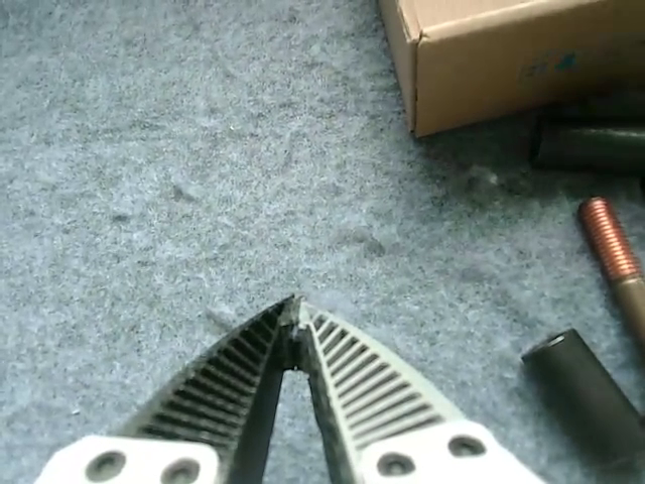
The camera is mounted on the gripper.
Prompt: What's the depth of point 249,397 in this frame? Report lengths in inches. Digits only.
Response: 3.6

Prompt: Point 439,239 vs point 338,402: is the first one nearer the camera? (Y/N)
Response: N.

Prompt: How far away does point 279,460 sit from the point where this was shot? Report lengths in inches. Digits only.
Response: 5.9

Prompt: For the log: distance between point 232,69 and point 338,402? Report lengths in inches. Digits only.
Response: 6.4

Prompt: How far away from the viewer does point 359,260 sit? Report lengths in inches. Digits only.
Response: 6.5

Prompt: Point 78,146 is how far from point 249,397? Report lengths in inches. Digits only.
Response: 6.7

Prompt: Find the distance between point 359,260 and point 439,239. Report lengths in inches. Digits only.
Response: 1.2

